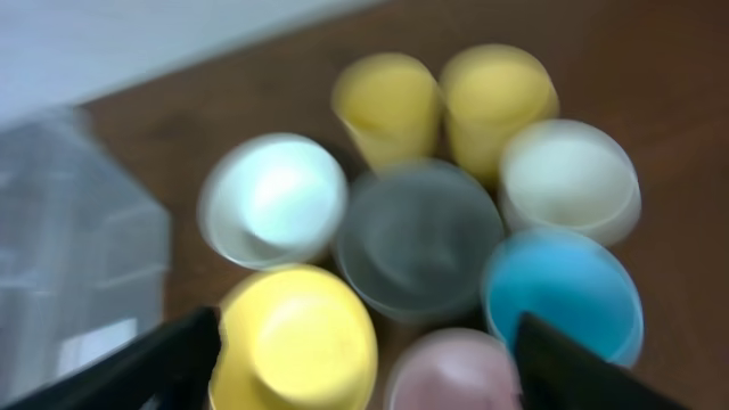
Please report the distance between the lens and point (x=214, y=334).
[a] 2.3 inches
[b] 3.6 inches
b
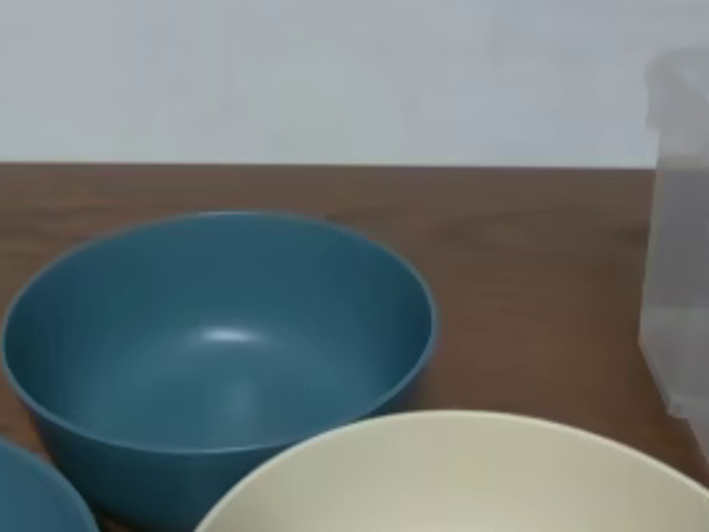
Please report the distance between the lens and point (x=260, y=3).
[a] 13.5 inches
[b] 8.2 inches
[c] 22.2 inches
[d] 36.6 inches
c
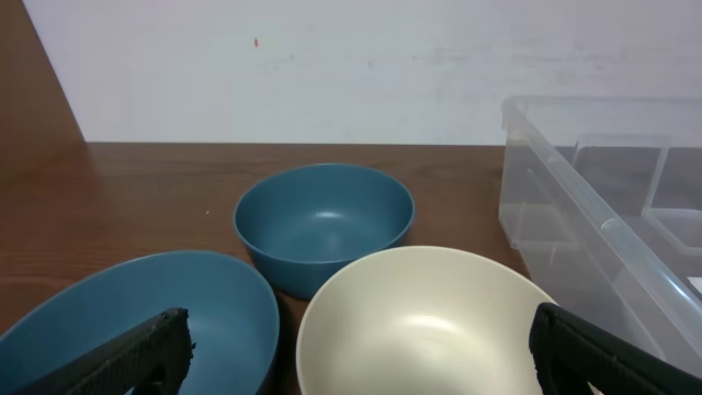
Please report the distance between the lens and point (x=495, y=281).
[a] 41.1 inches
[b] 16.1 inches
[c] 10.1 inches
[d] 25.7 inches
c
